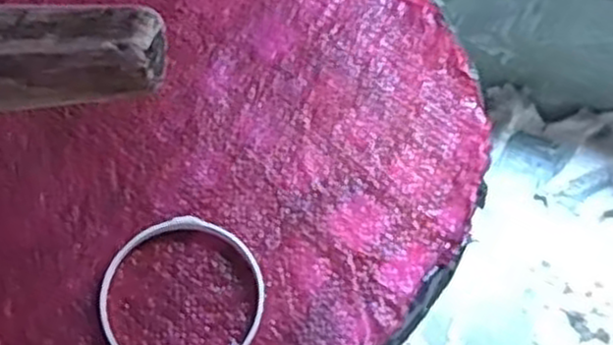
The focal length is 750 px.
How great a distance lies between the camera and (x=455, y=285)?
2.050ft

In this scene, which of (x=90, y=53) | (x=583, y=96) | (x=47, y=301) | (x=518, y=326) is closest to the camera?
(x=90, y=53)

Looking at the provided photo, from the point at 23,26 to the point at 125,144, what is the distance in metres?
0.299

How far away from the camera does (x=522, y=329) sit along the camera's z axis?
2.005 feet

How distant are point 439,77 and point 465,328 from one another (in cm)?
22.8

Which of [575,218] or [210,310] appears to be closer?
[210,310]

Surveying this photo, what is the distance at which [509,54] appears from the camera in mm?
634

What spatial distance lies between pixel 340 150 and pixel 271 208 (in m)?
0.056

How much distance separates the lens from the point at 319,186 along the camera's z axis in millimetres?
448

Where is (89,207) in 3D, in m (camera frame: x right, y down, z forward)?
(-0.126, 0.021, 0.428)

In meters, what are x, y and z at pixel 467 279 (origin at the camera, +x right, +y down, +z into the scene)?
(0.126, 0.085, 0.627)

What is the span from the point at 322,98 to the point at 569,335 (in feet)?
0.939

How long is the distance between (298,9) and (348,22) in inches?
1.30

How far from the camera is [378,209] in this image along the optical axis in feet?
1.456

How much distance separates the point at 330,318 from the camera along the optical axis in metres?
0.416

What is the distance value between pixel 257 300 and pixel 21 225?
14.4 centimetres

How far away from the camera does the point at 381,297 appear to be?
422 millimetres

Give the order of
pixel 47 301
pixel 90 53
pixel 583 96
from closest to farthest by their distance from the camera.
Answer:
pixel 90 53 < pixel 47 301 < pixel 583 96

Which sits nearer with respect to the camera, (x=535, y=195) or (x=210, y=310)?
(x=210, y=310)

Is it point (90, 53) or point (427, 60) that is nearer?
point (90, 53)

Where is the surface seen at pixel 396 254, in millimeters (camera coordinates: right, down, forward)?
(49, 45, 433)

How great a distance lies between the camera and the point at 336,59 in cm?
47.8

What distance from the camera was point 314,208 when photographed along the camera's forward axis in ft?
1.454
